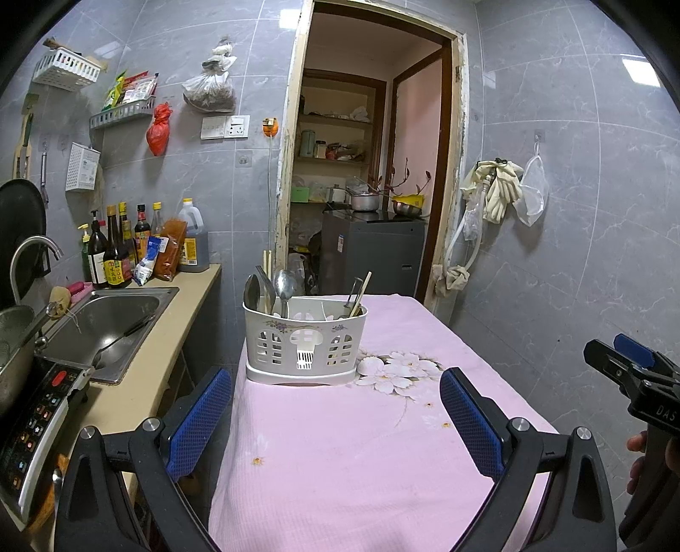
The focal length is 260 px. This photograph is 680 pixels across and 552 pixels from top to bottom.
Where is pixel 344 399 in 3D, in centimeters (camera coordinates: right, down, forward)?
(1.3, 16.2, 38.6)

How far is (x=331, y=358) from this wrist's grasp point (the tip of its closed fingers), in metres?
0.271

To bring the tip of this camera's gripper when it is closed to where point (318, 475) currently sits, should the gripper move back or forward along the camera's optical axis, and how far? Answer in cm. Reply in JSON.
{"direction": "forward", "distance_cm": 12.8}

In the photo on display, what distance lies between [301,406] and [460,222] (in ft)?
3.061

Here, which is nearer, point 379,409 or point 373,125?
point 379,409

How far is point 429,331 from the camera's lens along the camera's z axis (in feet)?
2.003

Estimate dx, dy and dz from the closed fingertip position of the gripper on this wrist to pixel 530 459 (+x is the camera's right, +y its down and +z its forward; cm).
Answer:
(5.4, 1.1, -8.4)

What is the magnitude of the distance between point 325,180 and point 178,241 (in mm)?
1689

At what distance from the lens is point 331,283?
166.3 cm

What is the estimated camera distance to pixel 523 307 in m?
0.790

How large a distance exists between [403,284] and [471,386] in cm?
153.3

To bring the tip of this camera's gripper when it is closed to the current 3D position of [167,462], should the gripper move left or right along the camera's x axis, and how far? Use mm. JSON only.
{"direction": "left", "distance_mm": 50}

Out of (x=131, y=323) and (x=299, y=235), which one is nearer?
(x=131, y=323)

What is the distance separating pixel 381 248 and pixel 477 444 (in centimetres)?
141.0

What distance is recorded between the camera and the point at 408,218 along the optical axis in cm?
148.6

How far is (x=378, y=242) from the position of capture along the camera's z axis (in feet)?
4.614

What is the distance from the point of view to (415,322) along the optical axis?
64.5 centimetres

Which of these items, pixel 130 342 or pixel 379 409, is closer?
pixel 379 409

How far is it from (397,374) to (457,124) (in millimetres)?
1078

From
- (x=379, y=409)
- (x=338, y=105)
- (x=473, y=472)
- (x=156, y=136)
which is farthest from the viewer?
(x=338, y=105)

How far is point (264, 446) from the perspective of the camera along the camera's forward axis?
289 millimetres

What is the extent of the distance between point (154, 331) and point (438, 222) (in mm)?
1150

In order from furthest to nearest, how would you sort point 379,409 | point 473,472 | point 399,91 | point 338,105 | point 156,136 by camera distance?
point 338,105
point 399,91
point 156,136
point 379,409
point 473,472

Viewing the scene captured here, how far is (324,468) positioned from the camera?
268 mm

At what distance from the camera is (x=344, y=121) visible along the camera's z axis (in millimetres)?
1877

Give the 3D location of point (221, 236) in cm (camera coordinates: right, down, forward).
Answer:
(-41.4, -21.5, 86.4)

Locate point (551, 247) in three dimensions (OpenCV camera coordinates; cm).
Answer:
(72.5, -16.3, 65.2)
